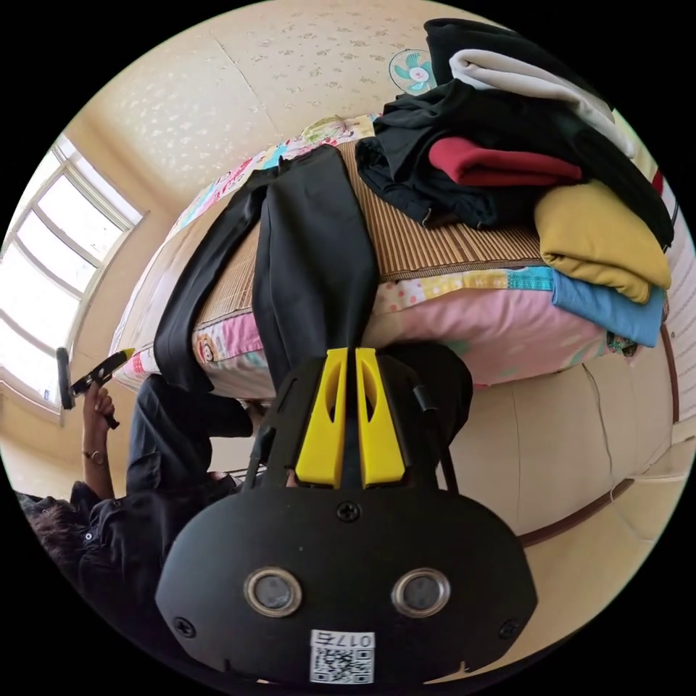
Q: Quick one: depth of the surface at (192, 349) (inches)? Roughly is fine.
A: 14 in.
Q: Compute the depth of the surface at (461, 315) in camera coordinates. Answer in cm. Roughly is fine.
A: 23 cm.
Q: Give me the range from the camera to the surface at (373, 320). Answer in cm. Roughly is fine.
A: 25 cm.
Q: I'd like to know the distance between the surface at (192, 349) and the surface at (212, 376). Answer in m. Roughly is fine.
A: 0.07 m.
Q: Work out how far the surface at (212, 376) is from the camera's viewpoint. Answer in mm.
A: 376 mm.
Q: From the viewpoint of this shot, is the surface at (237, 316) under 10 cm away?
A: Nope.
